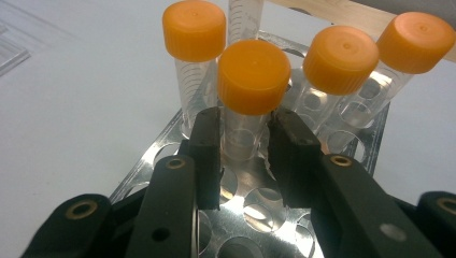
Prompt: Tell me the x, y and z of the centrifuge tube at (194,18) as seen from the camera, in meters, with x forward, y right, z down.
Response: 0.072, -0.010, -0.035

